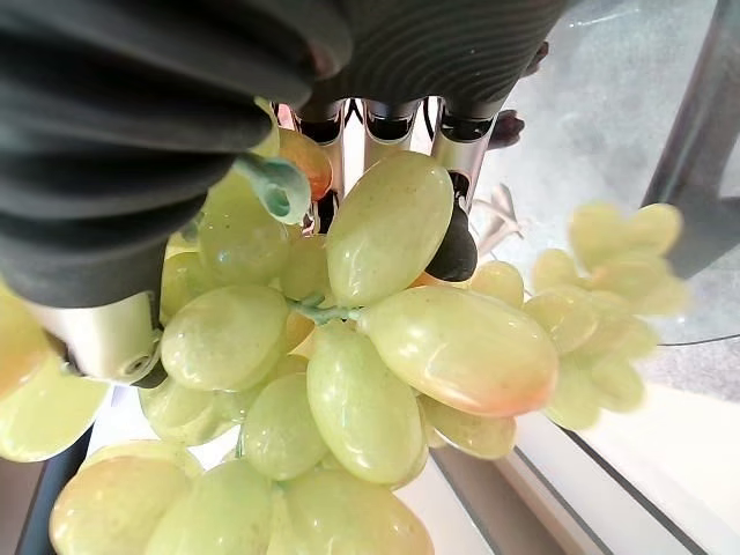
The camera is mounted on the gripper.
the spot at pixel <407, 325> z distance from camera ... 7.8cm
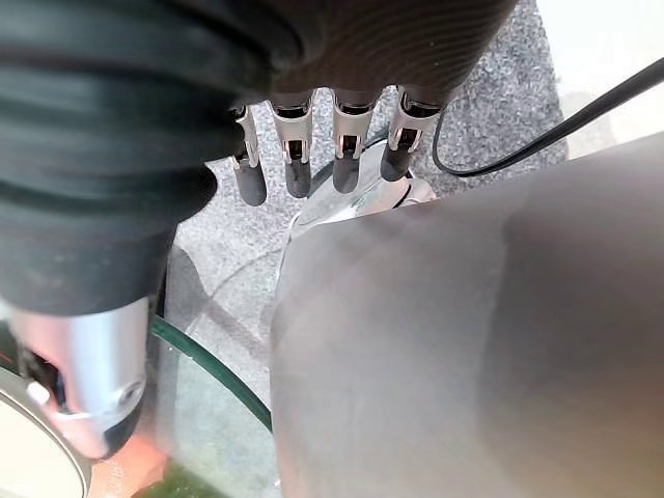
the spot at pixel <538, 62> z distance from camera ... 49.4cm
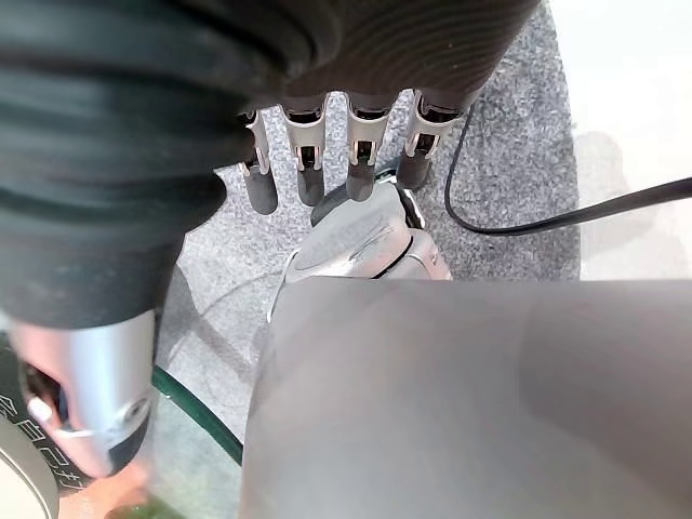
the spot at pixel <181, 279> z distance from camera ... 62.1cm
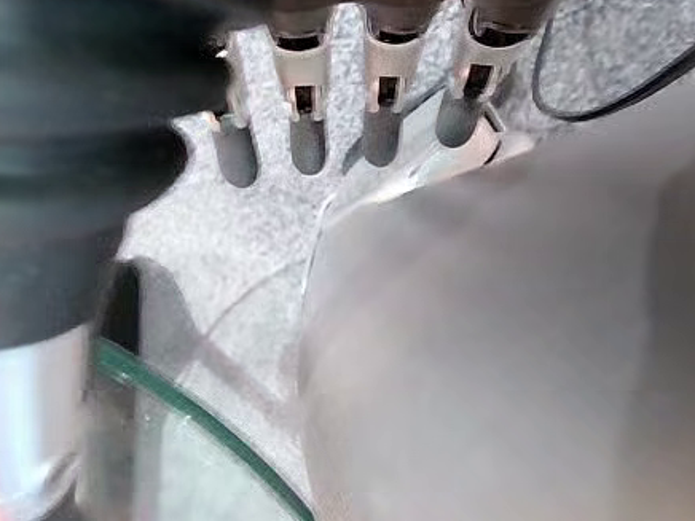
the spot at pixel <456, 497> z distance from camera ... 9.9cm
